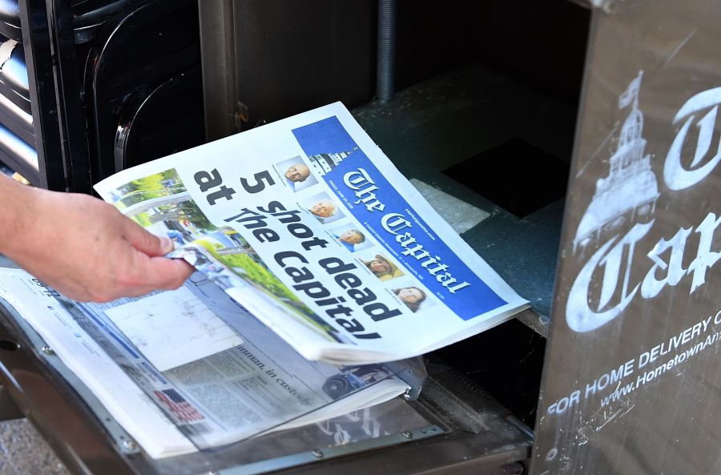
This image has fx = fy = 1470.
* **the newspaper front page at [320, 240] z-depth:** 1.32 metres
